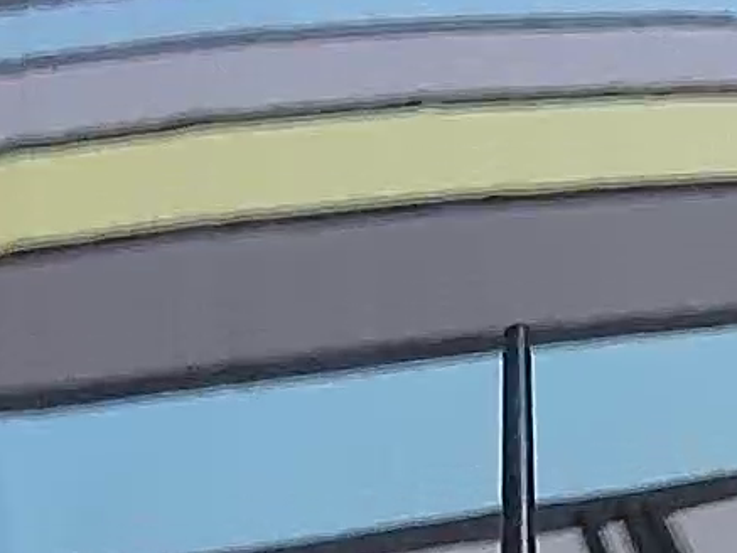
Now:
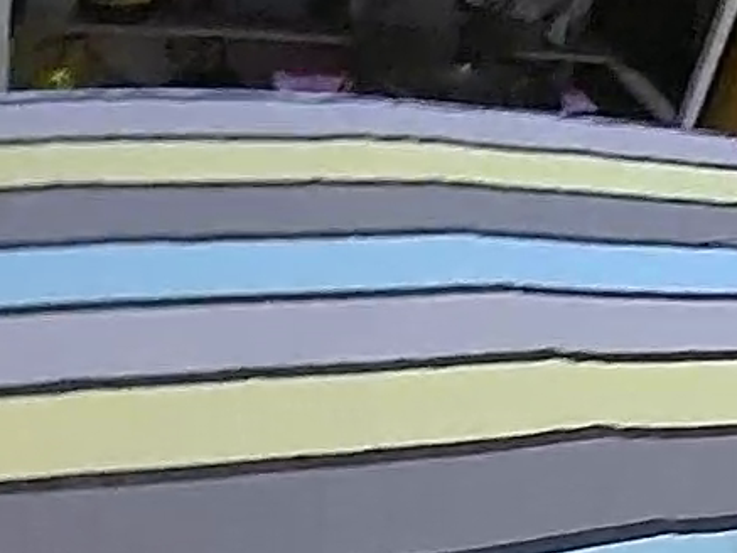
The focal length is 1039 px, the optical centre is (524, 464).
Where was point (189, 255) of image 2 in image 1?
out of view
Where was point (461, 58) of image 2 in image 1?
out of view
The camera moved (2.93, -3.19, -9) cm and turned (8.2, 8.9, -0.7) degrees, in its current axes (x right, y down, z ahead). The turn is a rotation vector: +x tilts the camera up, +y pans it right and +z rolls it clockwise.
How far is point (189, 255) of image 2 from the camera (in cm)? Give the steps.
In image 1: out of view, so can't triangulate
Depth ≈ 45.2 cm
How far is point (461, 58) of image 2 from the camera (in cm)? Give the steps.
In image 1: out of view, so can't triangulate
Depth ≈ 147.5 cm
